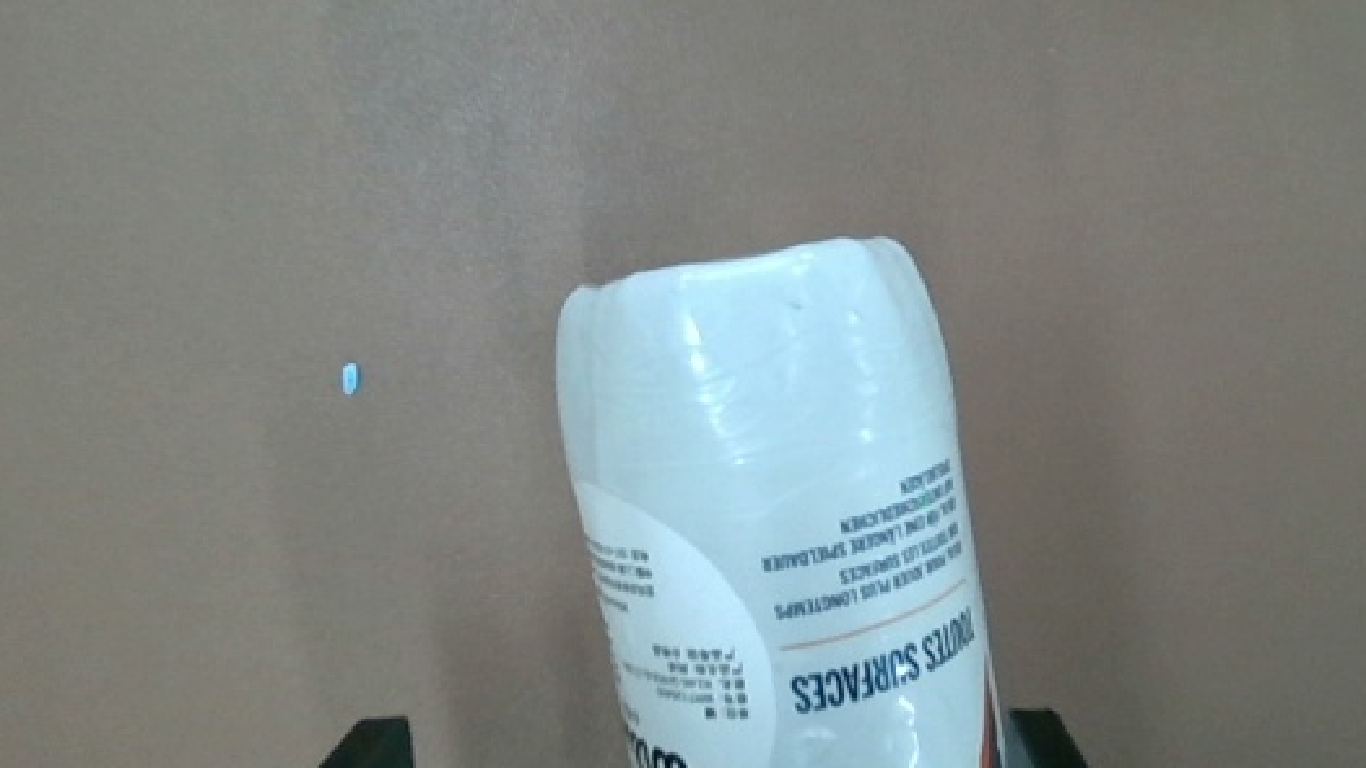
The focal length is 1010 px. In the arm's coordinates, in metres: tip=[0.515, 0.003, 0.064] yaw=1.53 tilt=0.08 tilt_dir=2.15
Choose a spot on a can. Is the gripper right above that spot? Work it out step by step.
Can: at (775, 618)
Going straight down, the gripper lands at: (711, 715)
Offset right in the picture ~ 0.010 m
Offset up in the picture ~ 0.017 m
Picture right, in the arm's axes = (cos(yaw), sin(yaw)) = (cos(1.53), sin(1.53)) = (0.041, 0.999)
Picture up, in the arm's axes = (-sin(yaw), cos(yaw)) = (-0.999, 0.041)
Move = offset right * picture right + offset up * picture up = 0.010 * (0.041, 0.999) + 0.017 * (-0.999, 0.041) = (-0.017, 0.011) m
Target = tip + move = (0.515, 0.003) + (-0.017, 0.011) = (0.498, 0.014) m
Length of the move = sqrt((-0.017)**2 + 0.011**2) = 0.02025 m
Lined up (within 0.02 m)? 0.02025 >= 0.02, so no
